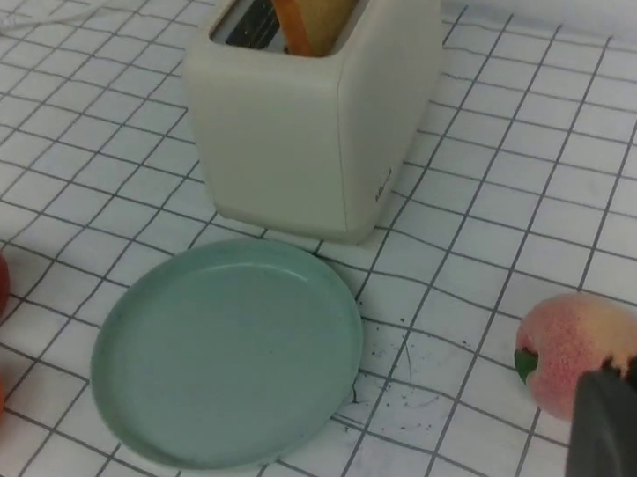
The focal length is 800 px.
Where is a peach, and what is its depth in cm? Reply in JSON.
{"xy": [578, 333], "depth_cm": 45.8}
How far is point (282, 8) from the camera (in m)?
0.51
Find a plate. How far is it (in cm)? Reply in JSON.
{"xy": [225, 356], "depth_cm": 55.8}
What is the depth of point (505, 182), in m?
0.65
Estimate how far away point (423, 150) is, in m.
0.69
